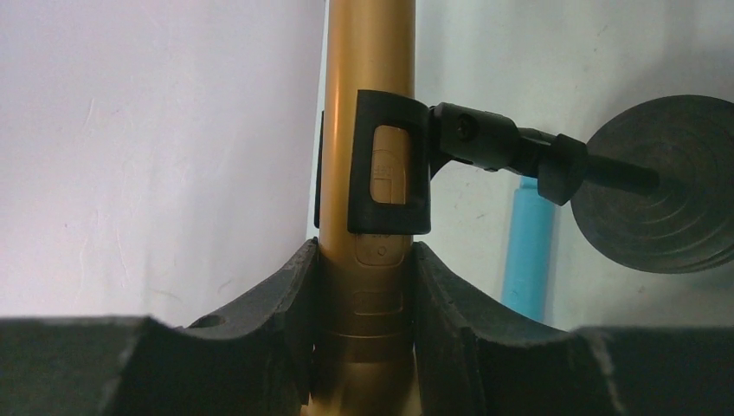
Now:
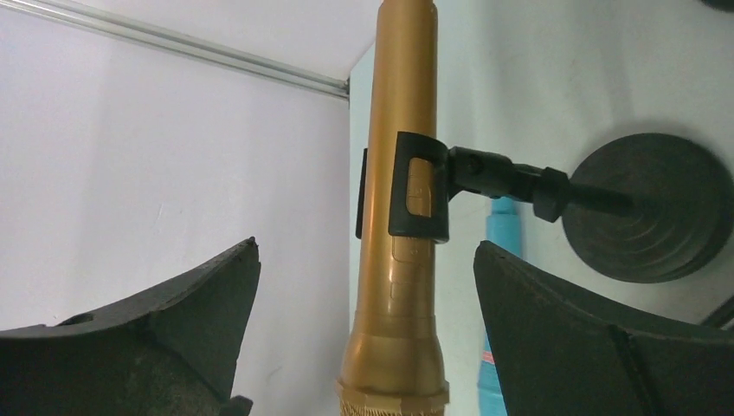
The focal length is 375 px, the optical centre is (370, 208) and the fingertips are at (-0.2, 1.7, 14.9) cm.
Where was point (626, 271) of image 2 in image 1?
[639, 259]
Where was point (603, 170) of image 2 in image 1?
[627, 138]
